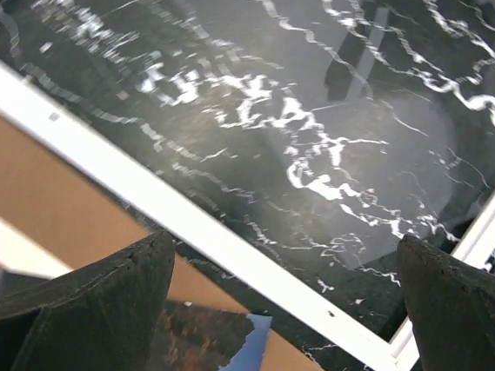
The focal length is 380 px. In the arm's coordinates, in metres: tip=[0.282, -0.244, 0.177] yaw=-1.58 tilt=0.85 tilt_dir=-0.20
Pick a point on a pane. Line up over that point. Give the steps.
Pane: pixel (328, 107)
Going straight down, the gripper lands at: (244, 206)
Gap right in the picture ≈ 0.070 m
Gap up in the picture ≈ 0.083 m
Picture right, in the arm's axes = (cos(yaw), sin(yaw)) = (cos(-1.58), sin(-1.58)) = (-0.009, -1.000)
Picture up, in the arm's axes = (-sin(yaw), cos(yaw)) = (1.000, -0.009)
Move = gap right · picture right + gap up · picture up = 0.070 · (-0.009, -1.000) + 0.083 · (1.000, -0.009) = (0.082, -0.071) m
Target = tip + move = (0.282, -0.244) + (0.082, -0.071) = (0.364, -0.315) m
Distance to move = √(0.082² + (-0.071)²) = 0.108 m
Lined up before moving (within 0.02 m)? 0.108 ≥ 0.02, so no
